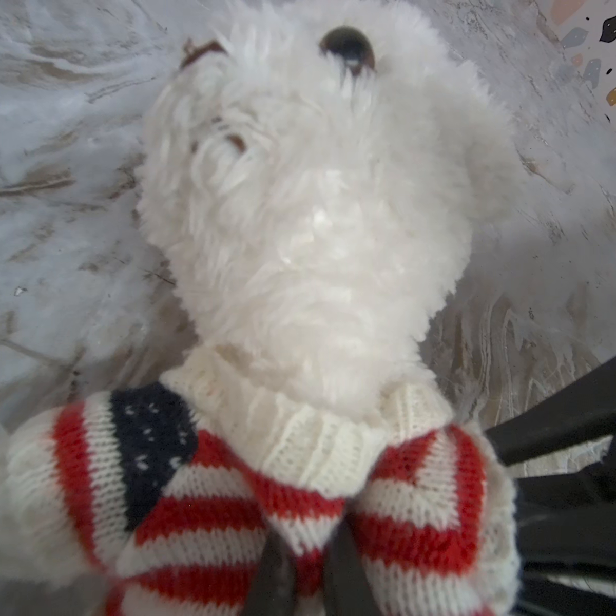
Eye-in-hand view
**What is the depth value of the teddy bear at (332, 161) in inches?**
The depth is 3.4 inches.

**Project the fingertip-to-black bead eye at (346, 43) vector onto the approach axis: how long is it in inches?**
Around 2.4 inches forward.

**Is the sleeve at (38, 505) less than 6 inches away from the gripper tips or not?**
yep

**Say how the jaws should travel, in their own frame, to arrive at the sweater at (158, 476). (Unit: inches)**
Move the gripper 1.4 inches to the left, 0.8 inches up and 0.1 inches back.

**Which horizontal and vertical shift centers the end effector on the black bead eye at (346, 43) in inches?**
0.5 inches to the right and 4.3 inches up.

